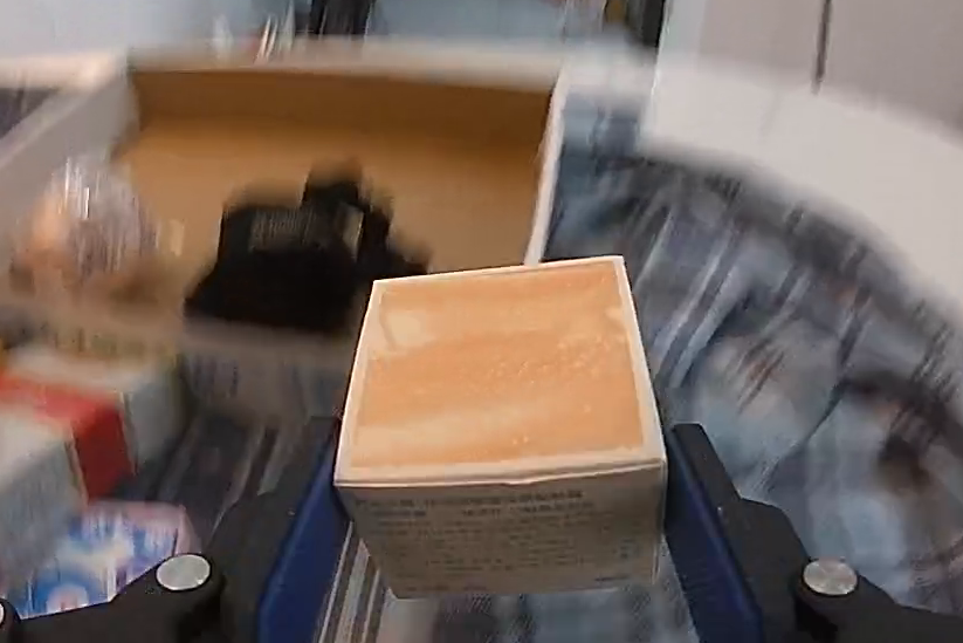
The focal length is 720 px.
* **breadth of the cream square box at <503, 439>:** 49 millimeters
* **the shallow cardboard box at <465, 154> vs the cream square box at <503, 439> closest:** the cream square box
